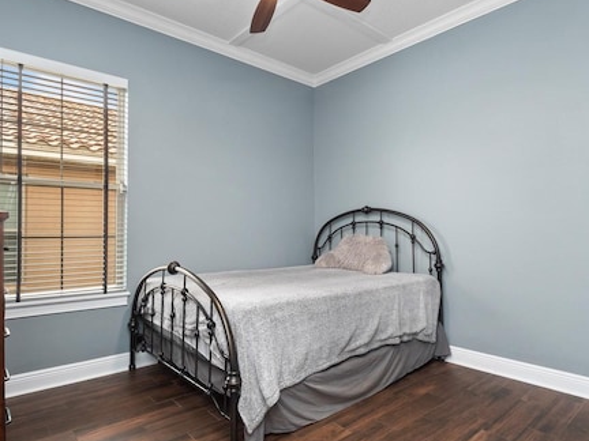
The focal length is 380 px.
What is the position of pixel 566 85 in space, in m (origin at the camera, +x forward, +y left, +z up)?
(2.59, -1.86, 0.93)

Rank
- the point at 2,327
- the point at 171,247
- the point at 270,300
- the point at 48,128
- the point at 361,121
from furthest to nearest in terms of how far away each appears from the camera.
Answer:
the point at 361,121
the point at 171,247
the point at 48,128
the point at 270,300
the point at 2,327

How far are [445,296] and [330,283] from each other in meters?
1.16

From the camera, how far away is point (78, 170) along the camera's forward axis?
2.83 metres

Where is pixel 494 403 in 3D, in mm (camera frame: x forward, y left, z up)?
(2370, -1252, -1151)

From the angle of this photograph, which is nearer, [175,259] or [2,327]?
[2,327]

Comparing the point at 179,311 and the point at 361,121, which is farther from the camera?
the point at 361,121

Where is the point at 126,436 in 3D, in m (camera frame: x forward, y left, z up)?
(1.99, 0.89, -1.14)

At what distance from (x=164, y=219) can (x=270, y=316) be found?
63.3 inches

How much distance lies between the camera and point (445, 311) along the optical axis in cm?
320

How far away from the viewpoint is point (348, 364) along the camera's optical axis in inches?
92.5

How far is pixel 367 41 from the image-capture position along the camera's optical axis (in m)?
3.56

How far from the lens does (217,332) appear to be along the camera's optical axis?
6.57ft

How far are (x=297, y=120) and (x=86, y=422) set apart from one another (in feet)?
11.0

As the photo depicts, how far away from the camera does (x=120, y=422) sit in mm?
2128

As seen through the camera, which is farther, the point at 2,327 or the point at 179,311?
the point at 179,311

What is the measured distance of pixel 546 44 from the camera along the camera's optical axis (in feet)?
8.84

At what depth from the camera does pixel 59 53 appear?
2720 millimetres

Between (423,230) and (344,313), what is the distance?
139cm

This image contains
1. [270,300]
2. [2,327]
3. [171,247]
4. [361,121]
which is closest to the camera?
[2,327]

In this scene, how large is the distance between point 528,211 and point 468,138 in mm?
755

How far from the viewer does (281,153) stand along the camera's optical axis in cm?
407

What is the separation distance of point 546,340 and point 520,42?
7.12ft
